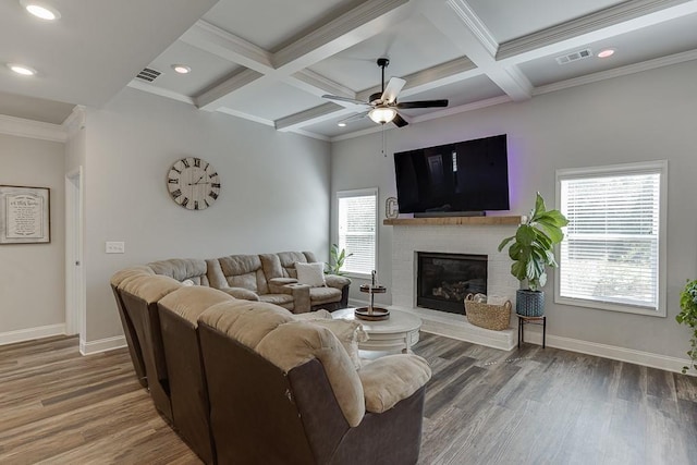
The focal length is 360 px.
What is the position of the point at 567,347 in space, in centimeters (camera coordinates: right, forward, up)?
(261, 425, -137)

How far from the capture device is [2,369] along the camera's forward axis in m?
3.57

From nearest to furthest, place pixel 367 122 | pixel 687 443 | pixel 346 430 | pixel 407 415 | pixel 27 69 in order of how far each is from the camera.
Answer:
1. pixel 346 430
2. pixel 407 415
3. pixel 687 443
4. pixel 27 69
5. pixel 367 122

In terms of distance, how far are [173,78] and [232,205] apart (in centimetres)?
186

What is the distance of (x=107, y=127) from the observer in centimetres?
413

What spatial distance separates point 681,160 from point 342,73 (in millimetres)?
3618

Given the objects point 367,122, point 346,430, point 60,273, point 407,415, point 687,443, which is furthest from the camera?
point 367,122

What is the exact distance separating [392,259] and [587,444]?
11.9 feet

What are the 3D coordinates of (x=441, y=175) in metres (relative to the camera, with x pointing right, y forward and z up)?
(1.34, 5.15, 0.81)

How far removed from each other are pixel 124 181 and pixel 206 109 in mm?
1443

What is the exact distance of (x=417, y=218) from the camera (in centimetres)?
540

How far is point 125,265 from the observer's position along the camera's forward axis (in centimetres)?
431

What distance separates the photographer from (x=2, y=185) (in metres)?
4.36

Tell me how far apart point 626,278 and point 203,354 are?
4321 millimetres

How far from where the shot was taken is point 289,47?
3.45 metres

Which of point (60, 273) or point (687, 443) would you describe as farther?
point (60, 273)

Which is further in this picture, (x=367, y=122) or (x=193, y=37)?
(x=367, y=122)

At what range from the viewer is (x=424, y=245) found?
17.6ft

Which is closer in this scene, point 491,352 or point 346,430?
point 346,430

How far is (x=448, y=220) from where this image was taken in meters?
4.99

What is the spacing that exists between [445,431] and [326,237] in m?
4.70

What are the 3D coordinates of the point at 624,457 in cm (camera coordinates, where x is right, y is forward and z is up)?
(173, 224, -141)

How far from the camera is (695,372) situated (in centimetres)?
349
